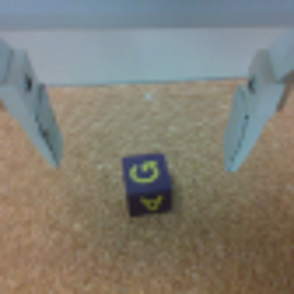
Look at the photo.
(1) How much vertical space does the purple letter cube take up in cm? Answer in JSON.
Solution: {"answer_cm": 3.6}
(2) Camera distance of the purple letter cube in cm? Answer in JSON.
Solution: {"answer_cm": 27.3}
